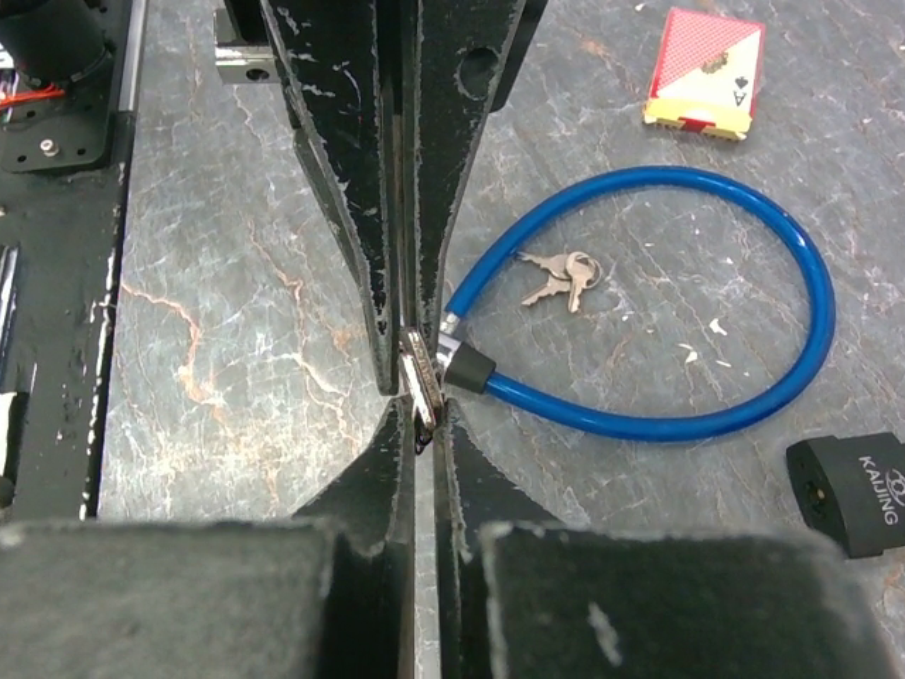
Find x, y, z, in inches, such that the silver key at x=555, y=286 is at the fingertip point plus (x, y, z) along the camera axes x right, y down, z forward.
[2.9, -1.9, 8.3]
In the camera frame (x right, y down, z forward), what are the coordinates of the black padlock if the origin is placed at the point where the gripper's fingertips meet? Use inches.
[7.9, 2.2, 5.2]
